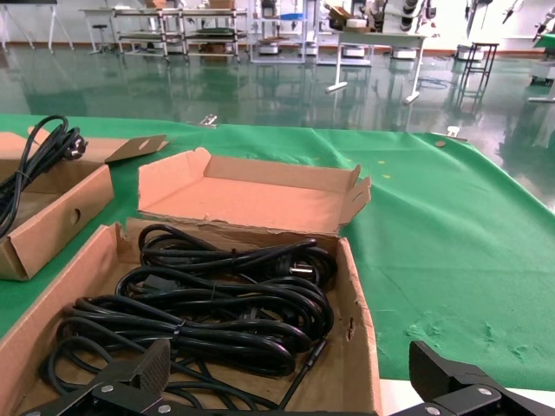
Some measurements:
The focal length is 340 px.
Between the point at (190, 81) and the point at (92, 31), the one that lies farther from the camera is the point at (92, 31).
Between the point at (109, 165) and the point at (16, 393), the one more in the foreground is the point at (16, 393).
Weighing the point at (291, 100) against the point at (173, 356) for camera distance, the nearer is the point at (173, 356).
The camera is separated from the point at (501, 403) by ten centimetres.
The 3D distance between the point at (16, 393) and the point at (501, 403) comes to twenty-nine centimetres.
